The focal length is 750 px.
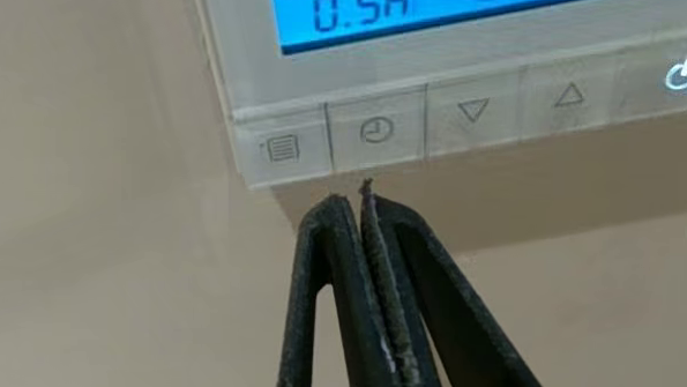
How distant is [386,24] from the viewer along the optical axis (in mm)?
110

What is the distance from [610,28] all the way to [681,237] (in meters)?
0.10

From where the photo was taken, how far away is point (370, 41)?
0.11 metres

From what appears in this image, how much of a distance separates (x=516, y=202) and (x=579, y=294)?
0.04 metres

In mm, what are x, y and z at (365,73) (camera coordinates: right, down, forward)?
(3, -18, 114)

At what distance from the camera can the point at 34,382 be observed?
0.658 feet

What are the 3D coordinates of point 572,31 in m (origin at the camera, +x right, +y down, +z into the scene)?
(0.033, -0.023, 0.116)

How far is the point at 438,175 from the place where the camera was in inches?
6.76

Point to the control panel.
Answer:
[209, 10]

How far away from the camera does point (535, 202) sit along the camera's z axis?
0.599 ft

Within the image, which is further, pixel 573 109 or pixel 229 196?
pixel 229 196

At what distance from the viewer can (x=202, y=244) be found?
0.18 metres

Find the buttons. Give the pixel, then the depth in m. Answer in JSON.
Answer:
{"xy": [475, 112], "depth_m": 0.122}

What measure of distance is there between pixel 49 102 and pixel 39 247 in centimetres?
4.1

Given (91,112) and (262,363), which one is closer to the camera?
(91,112)

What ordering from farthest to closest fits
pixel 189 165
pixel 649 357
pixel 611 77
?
pixel 649 357, pixel 189 165, pixel 611 77

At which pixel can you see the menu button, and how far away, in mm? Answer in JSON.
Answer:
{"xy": [282, 148], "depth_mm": 119}

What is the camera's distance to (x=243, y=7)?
104 mm

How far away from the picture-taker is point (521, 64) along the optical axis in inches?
4.64

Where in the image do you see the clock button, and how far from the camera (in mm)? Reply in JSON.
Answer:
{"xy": [376, 131], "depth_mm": 120}

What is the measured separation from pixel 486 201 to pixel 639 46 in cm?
6.6
